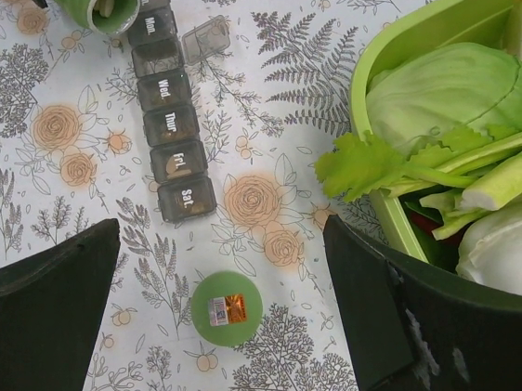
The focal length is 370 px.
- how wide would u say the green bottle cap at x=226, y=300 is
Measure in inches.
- 1.9 inches
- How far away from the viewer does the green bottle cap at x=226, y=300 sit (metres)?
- 0.248 metres
